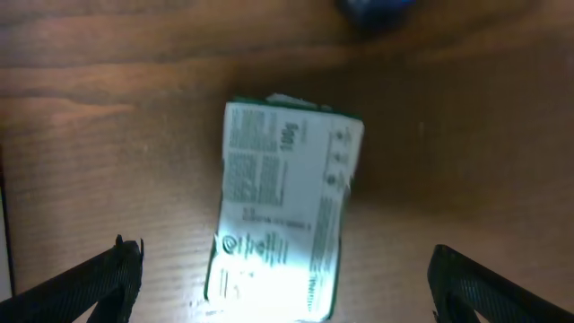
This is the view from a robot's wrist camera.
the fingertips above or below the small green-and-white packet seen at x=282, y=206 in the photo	below
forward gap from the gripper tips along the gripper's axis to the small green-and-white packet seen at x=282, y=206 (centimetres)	2.6
